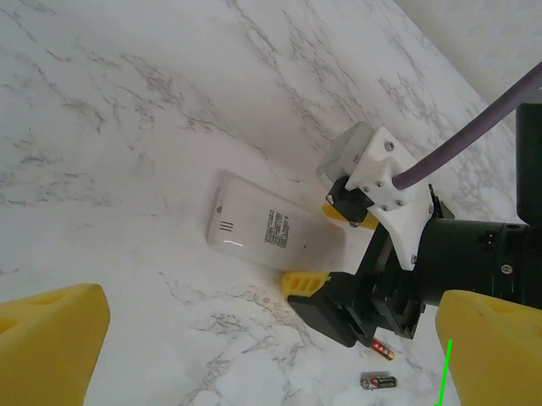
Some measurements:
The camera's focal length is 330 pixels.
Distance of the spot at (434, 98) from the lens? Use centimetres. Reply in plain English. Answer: That's 50.8 centimeters.
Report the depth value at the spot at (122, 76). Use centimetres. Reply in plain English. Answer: Looks like 22.5 centimeters.
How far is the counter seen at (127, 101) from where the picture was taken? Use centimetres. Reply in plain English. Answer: Roughly 22.3 centimeters.
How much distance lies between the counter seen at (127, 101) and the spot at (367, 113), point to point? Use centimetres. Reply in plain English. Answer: It comes to 27.1 centimeters.
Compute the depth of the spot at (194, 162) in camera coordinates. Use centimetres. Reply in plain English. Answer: Maybe 24.4 centimeters.
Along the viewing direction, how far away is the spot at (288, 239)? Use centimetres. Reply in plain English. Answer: 25.8 centimeters from the camera.
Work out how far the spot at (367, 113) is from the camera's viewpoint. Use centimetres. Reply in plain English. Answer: It's about 38.9 centimeters away.
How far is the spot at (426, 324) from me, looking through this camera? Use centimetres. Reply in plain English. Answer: Close to 37.4 centimeters.
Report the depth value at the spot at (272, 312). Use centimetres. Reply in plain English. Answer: Somewhere near 25.7 centimeters.
